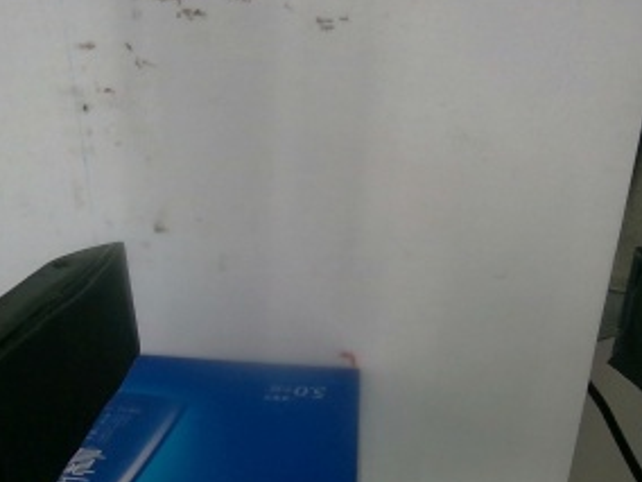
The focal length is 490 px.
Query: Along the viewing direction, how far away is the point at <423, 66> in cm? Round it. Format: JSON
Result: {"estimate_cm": 25}
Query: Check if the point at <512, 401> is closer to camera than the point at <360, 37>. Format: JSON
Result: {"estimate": false}
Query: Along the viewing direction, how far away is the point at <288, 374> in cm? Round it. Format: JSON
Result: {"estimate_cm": 29}
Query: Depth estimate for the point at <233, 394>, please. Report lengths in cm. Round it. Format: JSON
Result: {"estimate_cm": 27}
